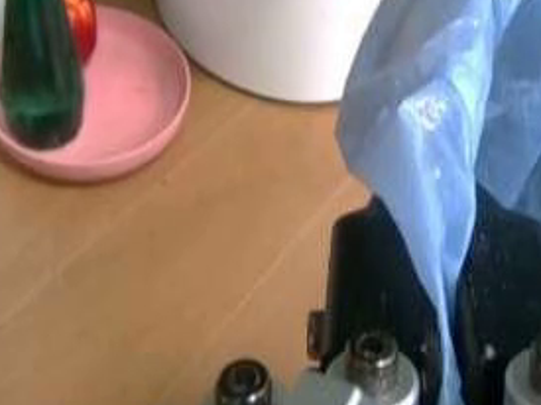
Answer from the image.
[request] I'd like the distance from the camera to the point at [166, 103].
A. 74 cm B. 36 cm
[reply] A. 74 cm
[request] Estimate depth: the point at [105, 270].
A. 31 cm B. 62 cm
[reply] B. 62 cm
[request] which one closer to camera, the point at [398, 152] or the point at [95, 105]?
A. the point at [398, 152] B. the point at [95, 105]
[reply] A. the point at [398, 152]
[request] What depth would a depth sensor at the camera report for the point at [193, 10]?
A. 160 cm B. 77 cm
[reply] B. 77 cm
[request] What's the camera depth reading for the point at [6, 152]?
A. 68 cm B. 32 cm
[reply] A. 68 cm
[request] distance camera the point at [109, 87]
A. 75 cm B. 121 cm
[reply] A. 75 cm
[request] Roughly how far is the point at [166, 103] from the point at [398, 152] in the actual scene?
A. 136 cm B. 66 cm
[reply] B. 66 cm
